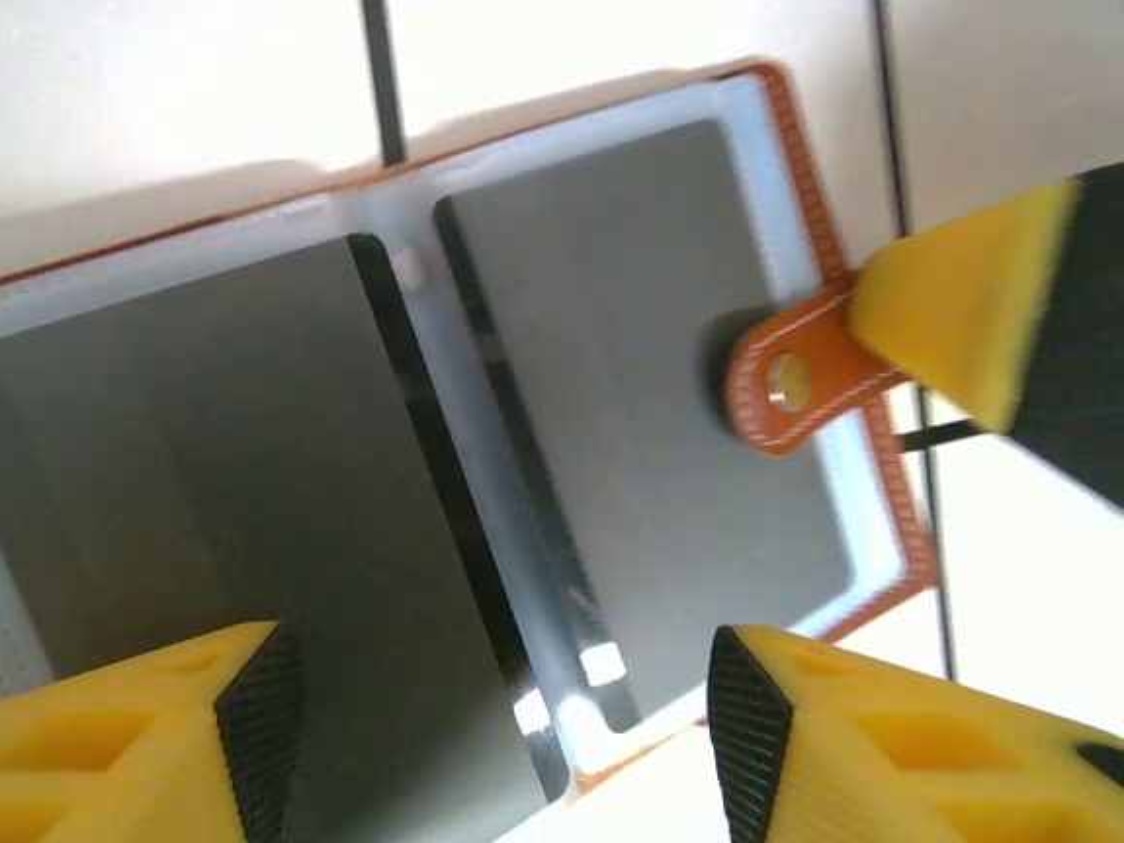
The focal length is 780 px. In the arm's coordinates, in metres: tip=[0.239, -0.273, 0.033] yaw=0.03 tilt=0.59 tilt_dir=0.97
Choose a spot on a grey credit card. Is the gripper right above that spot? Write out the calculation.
Grey credit card: at (210, 452)
Spot straight below the gripper: (468, 626)
Error right in the picture ≈ -0.033 m
Error up in the picture ≈ 0.025 m
Picture right, in the arm's axes = (cos(yaw), sin(yaw)) = (cos(0.03), sin(0.03)) = (1.000, 0.030)
Picture up, in the arm's axes = (-sin(yaw), cos(yaw)) = (-0.030, 1.000)
Move = error right · picture right + error up · picture up = -0.033 · (1.000, 0.030) + 0.025 · (-0.030, 1.000) = (-0.034, 0.024) m
New position = tip + move = (0.239, -0.273) + (-0.034, 0.024) = (0.205, -0.249) m
Distance to move = √((-0.034)² + 0.024²) = 0.042 m
Lined up (within 0.02 m)? 0.042 ≥ 0.02, so no
